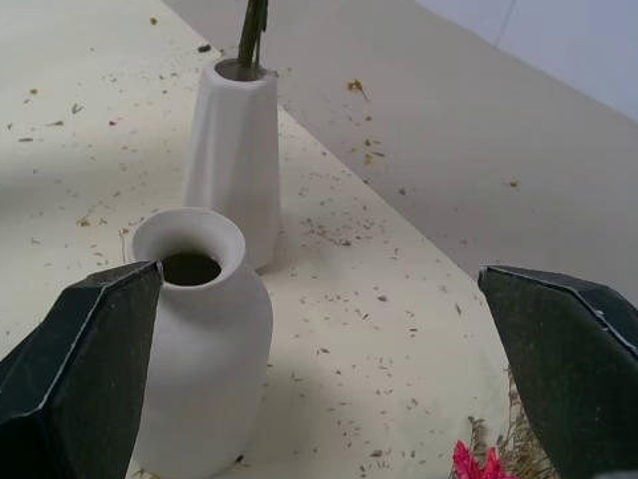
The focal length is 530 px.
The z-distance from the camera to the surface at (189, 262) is 22 cm.
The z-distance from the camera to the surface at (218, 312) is 20 cm.
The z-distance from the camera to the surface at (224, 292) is 20 cm.
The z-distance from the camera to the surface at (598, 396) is 7 cm.
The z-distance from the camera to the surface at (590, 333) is 7 cm.
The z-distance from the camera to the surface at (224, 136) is 30 cm.
